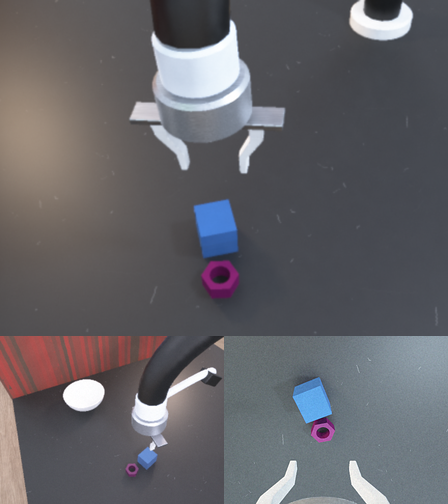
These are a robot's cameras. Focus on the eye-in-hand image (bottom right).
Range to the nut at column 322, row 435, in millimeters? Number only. 307
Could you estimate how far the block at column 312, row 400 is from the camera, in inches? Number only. 9.7
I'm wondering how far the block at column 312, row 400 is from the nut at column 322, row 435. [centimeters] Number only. 7.8
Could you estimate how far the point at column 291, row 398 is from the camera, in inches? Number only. 11.0
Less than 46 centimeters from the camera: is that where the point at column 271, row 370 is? yes
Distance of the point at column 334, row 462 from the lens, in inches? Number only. 13.6
